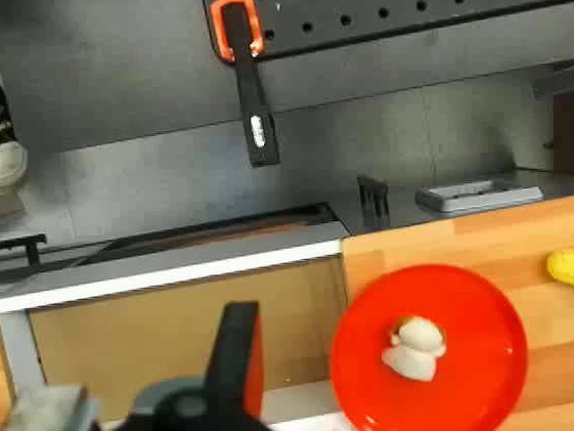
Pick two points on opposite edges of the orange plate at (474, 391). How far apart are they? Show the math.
Actual span: about 18.7 cm
Opposite edges: (329, 360), (528, 360)
Span in pixels = 528 - 329 = 199 px
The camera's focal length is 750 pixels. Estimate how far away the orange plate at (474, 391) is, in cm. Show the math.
Depth = focal length * actual span / span in pixels = 750 * 18.7 / 199 = 70.5 cm
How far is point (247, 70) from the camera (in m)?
0.48
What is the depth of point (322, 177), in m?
1.32
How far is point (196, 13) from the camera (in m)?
0.49
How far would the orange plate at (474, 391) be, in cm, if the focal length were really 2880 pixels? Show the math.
Depth = focal length * actual span / span in pixels = 2880 * 18.7 / 199 = 270.6 cm
